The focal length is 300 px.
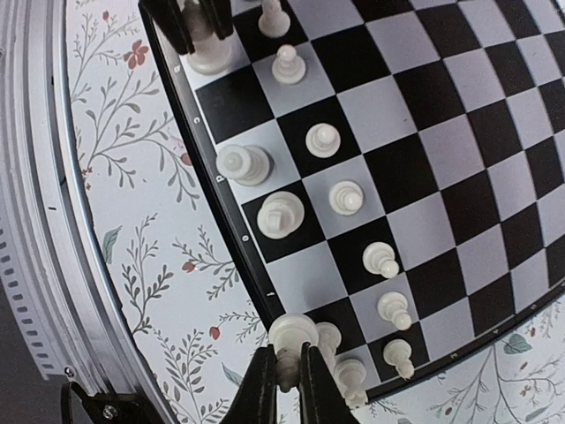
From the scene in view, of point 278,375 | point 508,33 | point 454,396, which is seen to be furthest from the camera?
point 454,396

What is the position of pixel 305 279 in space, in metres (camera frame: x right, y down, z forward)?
(0.010, 0.034, 0.146)

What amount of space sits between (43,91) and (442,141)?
264 millimetres

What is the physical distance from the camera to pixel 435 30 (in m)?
0.130

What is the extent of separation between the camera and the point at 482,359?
163 mm

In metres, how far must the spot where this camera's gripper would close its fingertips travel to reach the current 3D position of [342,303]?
0.060

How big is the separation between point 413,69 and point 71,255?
0.781 ft

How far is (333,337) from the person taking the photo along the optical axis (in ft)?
0.457

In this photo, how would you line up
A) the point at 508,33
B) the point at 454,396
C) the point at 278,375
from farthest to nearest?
the point at 454,396 → the point at 508,33 → the point at 278,375

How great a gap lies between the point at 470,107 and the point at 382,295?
11.1 centimetres

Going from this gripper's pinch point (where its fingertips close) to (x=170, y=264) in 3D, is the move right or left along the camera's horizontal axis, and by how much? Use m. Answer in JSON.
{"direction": "left", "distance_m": 0.068}

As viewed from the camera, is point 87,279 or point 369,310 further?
point 87,279

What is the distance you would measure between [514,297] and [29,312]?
353 mm

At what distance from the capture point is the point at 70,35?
0.156 meters

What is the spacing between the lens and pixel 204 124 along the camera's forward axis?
141 millimetres

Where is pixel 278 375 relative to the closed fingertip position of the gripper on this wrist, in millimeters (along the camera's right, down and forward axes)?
(-3, -5, -17)

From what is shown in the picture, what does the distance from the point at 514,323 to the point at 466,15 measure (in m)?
0.191

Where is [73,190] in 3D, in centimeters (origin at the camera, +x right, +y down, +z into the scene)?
(-13.9, -1.3, 16.5)

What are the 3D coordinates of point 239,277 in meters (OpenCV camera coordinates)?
(-0.025, 0.038, 0.165)

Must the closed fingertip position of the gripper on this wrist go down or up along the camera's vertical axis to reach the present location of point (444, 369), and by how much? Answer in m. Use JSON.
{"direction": "down", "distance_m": 0.045}

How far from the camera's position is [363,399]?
4.86 inches

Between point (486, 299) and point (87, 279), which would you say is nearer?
point (486, 299)

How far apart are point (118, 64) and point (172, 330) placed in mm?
173

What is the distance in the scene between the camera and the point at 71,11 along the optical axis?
0.154 m

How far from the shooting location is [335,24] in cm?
13.3

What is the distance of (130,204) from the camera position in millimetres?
164

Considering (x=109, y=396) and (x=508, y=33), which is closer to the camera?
(x=508, y=33)
